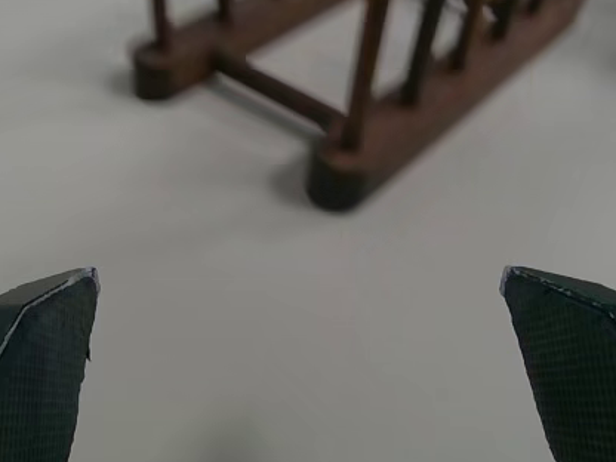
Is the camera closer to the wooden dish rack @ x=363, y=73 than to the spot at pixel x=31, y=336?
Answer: no
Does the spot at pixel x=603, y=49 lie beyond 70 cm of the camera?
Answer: no
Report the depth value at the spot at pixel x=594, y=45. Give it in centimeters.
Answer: 30.8 cm
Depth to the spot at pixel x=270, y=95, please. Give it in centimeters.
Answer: 22.8 cm
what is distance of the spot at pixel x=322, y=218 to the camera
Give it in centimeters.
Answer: 19.8 cm
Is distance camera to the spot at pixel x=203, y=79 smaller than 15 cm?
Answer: no
